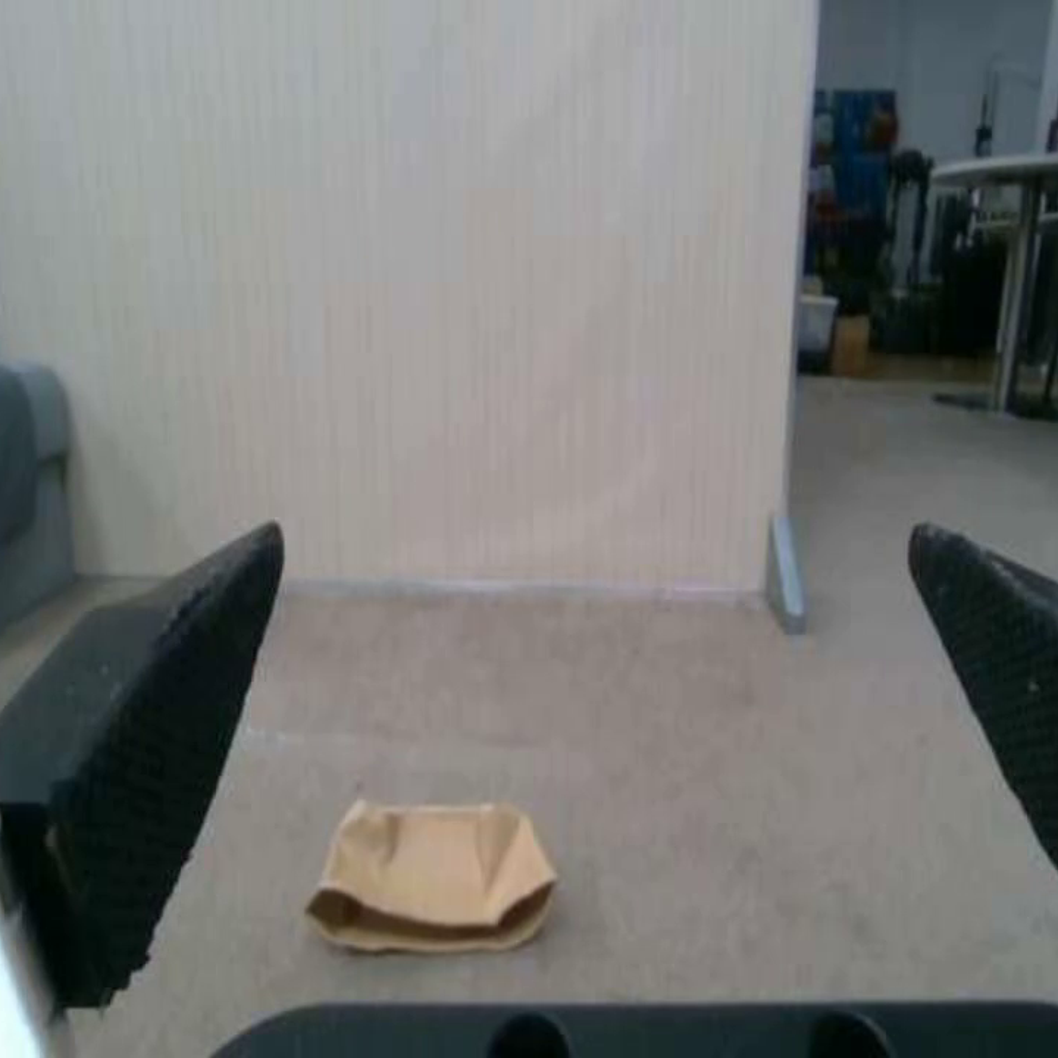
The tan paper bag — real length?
~181 millimetres
